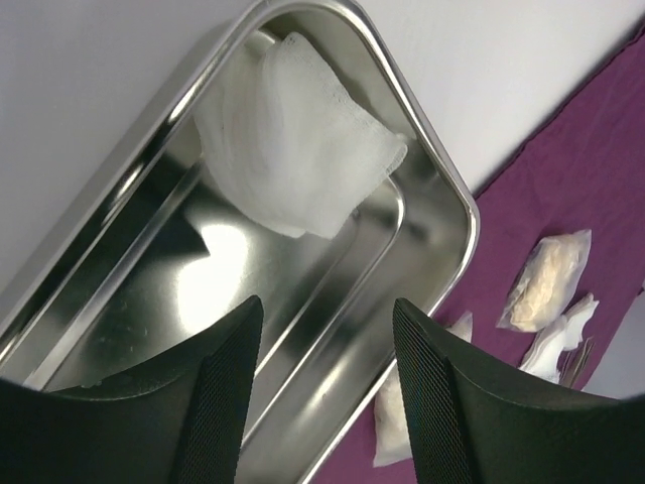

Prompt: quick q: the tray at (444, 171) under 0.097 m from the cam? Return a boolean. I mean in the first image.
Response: false

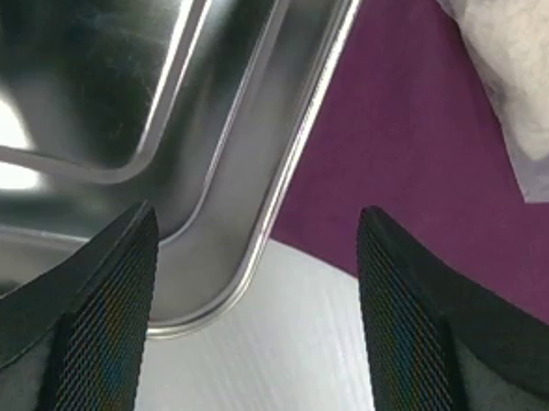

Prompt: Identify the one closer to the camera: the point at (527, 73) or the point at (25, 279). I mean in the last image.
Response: the point at (25, 279)

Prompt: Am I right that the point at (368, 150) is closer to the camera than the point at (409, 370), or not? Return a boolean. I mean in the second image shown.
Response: false

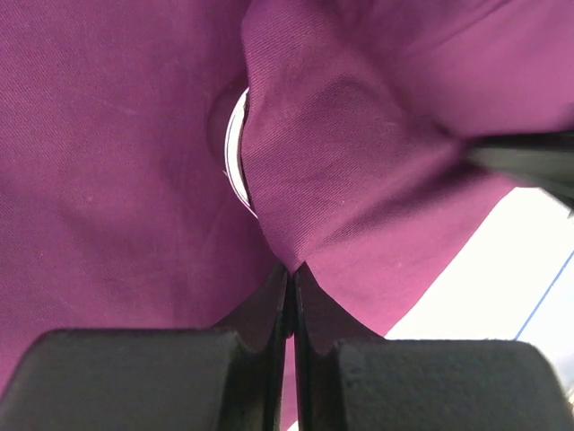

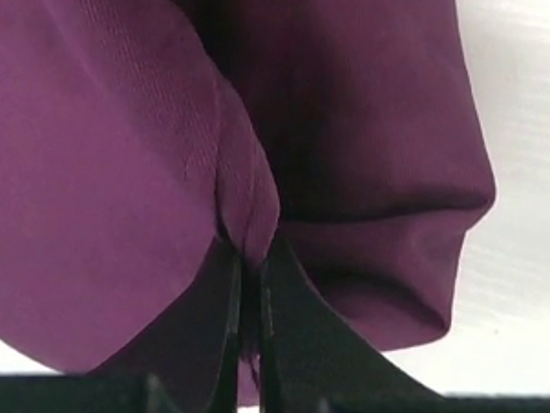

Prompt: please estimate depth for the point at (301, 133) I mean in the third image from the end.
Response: about 0.226 m

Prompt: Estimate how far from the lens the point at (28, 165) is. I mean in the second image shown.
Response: about 0.249 m

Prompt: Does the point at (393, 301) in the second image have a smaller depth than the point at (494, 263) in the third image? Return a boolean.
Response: true

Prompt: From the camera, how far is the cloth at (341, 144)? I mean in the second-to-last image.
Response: about 0.139 m

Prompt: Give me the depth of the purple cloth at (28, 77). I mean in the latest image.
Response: about 0.186 m

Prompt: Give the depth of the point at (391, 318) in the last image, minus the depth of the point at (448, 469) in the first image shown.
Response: 0.097 m

